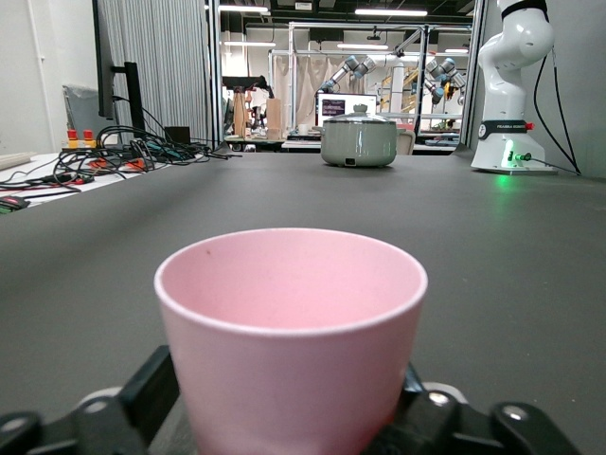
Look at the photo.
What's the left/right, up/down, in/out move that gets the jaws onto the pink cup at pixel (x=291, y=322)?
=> Relative to the gripper's fingertips, the pink cup at pixel (x=291, y=322) is positioned 0.2 inches right, 1.0 inches up and 0.4 inches back.
